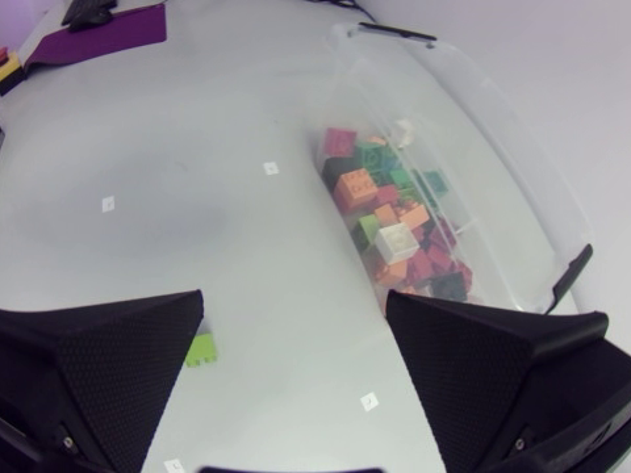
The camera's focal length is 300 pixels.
estimated 3D distance, point (x=124, y=24) to point (x=368, y=333): 76 cm
estimated 3D distance, point (x=533, y=202) to point (x=392, y=70): 21 cm
estimated 3D distance, point (x=124, y=264) to point (x=462, y=168): 39 cm
depth reading for point (x=124, y=264): 26 cm
distance camera to point (x=462, y=168): 32 cm
